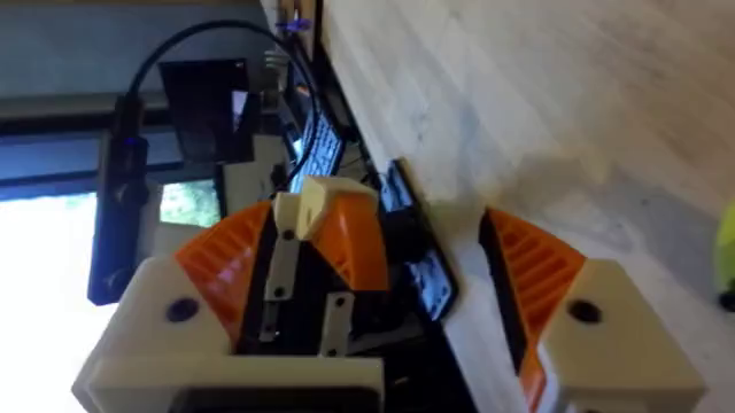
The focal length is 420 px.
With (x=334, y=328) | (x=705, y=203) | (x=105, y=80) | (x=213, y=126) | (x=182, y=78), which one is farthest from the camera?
(x=105, y=80)

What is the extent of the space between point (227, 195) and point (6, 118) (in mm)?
1477

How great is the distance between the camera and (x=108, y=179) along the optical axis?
299 millimetres

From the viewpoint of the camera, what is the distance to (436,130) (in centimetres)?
43.6

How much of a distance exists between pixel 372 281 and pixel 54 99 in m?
3.488

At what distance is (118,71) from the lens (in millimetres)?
2821

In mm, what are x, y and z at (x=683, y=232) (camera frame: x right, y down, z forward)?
(153, 16, 206)

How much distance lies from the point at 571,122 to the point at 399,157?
29.4 cm

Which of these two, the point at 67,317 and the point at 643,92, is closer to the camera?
the point at 643,92

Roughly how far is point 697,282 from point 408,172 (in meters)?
0.347

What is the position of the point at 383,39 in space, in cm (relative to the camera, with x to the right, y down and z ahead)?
(1.4, -21.1, 54.9)

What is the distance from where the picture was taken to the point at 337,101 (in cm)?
84.1

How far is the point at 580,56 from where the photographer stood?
0.826ft

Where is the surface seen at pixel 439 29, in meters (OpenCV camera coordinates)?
(0.064, -0.166, 0.406)

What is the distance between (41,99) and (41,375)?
5.833 ft

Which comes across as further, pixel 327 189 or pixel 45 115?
pixel 45 115

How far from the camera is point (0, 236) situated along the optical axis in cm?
269.2

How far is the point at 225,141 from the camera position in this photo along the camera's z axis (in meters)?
2.402

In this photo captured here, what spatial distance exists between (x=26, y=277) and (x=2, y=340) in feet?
1.253

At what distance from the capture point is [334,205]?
225mm

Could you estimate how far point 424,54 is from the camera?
44.4 centimetres

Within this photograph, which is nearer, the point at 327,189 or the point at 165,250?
the point at 327,189

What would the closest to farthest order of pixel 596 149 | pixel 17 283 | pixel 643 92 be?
pixel 643 92 → pixel 596 149 → pixel 17 283
